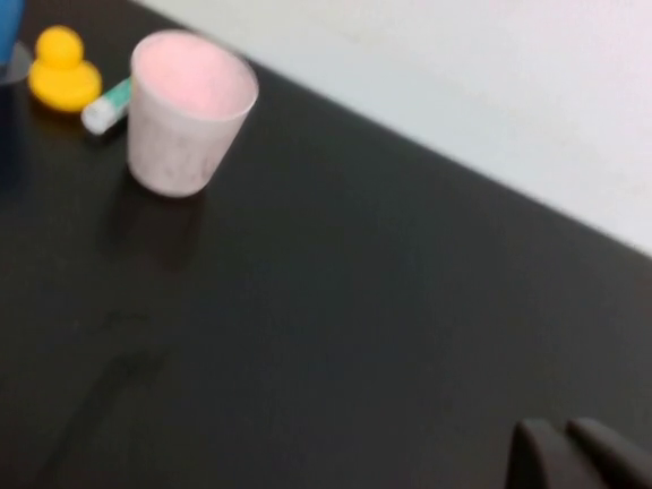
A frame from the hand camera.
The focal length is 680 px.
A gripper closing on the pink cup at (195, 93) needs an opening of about 7 centimetres.
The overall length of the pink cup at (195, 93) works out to 11 centimetres.
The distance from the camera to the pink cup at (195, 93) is 49 centimetres.
